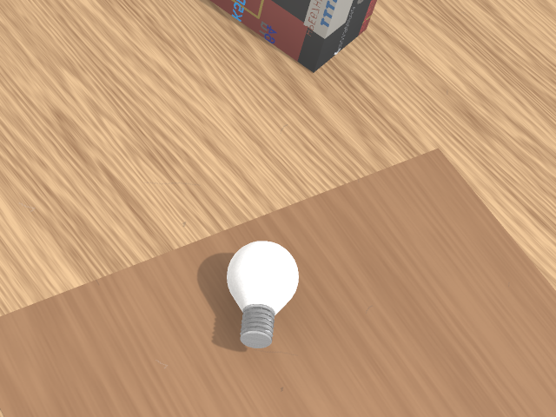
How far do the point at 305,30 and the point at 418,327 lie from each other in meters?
0.173

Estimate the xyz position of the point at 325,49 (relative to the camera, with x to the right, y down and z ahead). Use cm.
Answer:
(2.6, -8.6, 51.2)

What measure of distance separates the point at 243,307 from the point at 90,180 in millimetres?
103

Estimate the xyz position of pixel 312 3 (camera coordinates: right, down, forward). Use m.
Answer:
(0.018, -0.106, 0.491)

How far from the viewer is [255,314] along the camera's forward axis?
1.301ft

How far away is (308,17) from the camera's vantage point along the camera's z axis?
498 mm

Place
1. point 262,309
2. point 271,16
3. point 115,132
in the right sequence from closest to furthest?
point 262,309 → point 115,132 → point 271,16

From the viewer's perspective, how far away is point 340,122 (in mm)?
503

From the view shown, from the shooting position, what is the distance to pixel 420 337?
0.432 meters

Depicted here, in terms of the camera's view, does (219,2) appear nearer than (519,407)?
No

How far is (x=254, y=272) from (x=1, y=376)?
0.364 feet

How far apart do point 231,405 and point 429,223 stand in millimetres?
145

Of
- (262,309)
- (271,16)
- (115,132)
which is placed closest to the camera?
(262,309)

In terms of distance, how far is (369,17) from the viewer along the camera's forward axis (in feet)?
1.779

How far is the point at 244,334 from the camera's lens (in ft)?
1.287

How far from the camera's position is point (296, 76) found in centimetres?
51.7

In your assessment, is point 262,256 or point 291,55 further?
point 291,55

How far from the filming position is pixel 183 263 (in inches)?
16.92

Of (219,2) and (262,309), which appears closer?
(262,309)

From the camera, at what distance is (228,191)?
0.460 metres

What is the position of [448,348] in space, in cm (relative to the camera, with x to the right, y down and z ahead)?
(7.8, 6.4, 43.1)

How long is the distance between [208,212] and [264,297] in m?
0.069

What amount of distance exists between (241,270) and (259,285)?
0.011m
